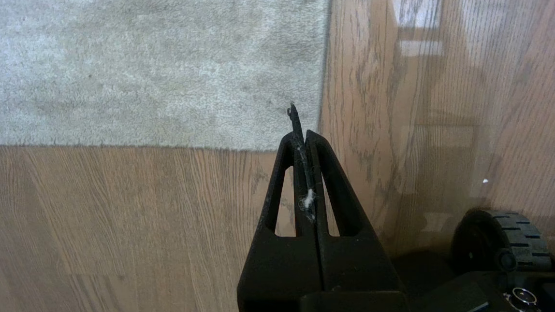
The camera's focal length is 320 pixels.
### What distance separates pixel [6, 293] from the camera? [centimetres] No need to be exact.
65cm

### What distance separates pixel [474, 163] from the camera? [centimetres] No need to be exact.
51cm

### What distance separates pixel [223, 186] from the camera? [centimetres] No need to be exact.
54cm

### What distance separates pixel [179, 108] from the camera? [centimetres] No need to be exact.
47cm

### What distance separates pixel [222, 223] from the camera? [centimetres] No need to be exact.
57cm

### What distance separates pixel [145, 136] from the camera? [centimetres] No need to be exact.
49cm

